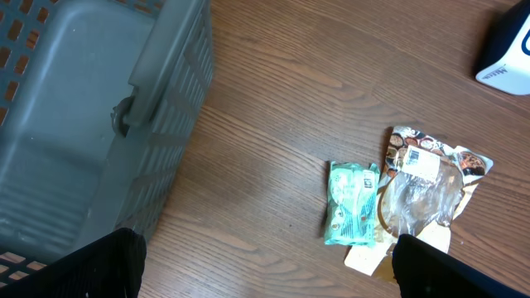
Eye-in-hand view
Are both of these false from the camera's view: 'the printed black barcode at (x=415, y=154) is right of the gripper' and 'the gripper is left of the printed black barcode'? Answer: No.
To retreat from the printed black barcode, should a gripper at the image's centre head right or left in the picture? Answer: Left.
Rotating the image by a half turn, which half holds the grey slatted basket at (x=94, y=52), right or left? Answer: Right.
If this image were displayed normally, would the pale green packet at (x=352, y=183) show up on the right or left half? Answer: Right.
